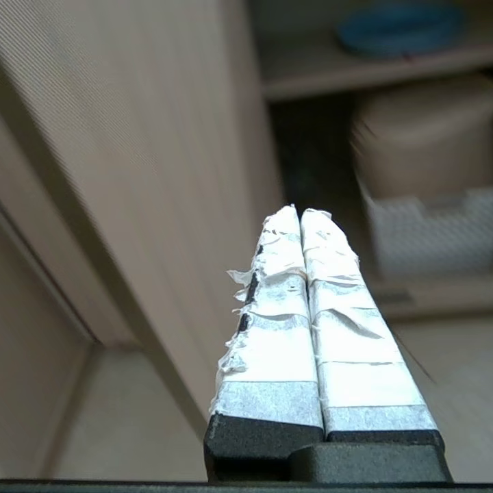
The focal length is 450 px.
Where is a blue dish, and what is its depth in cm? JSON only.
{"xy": [427, 35], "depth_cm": 65.0}
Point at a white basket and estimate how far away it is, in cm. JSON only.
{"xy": [439, 235], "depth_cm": 80.3}
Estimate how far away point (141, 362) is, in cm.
93.3
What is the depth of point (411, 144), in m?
0.700
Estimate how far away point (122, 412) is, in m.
0.852
